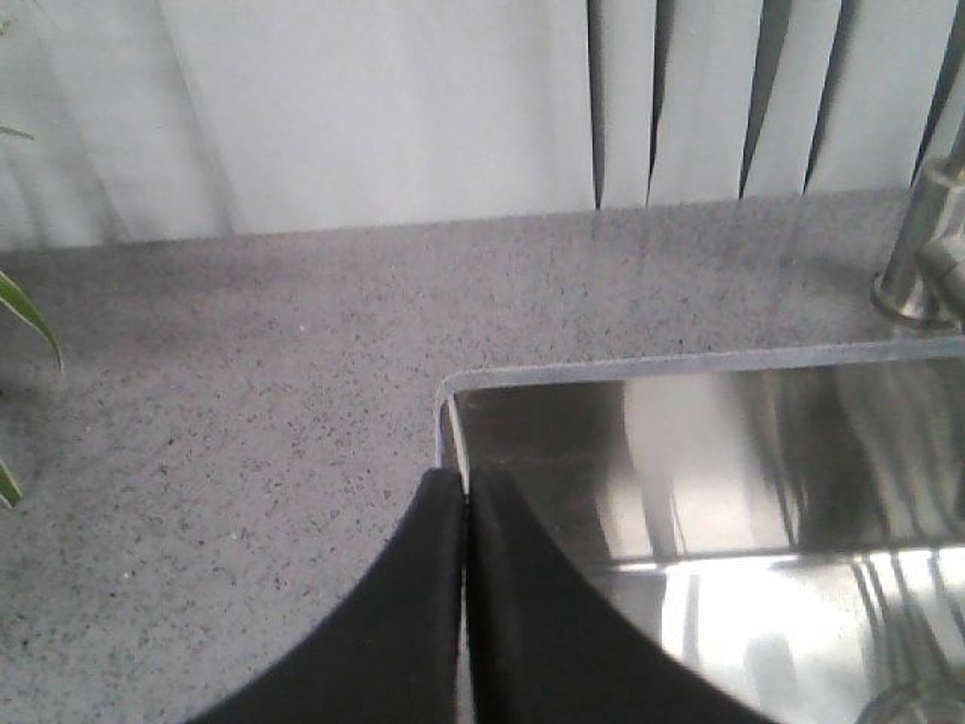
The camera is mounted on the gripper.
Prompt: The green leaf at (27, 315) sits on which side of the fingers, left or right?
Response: Left.

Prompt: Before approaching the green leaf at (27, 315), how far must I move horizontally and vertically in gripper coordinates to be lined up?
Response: Left by 8.4 in, then down by 2.3 in.

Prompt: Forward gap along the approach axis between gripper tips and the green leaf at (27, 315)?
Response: 10.0 in.

